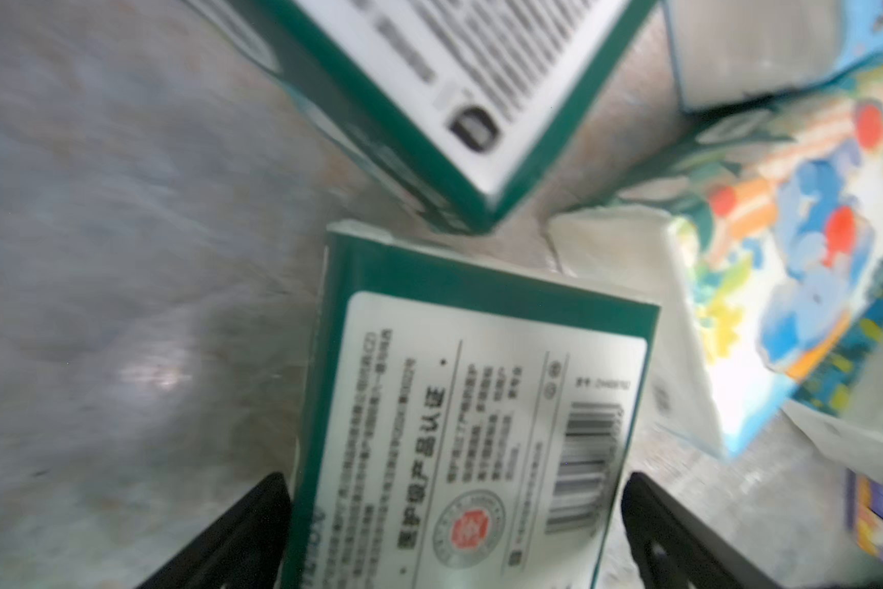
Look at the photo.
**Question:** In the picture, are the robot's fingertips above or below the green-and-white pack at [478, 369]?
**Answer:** below

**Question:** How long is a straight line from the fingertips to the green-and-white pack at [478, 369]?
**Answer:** 4.2 cm

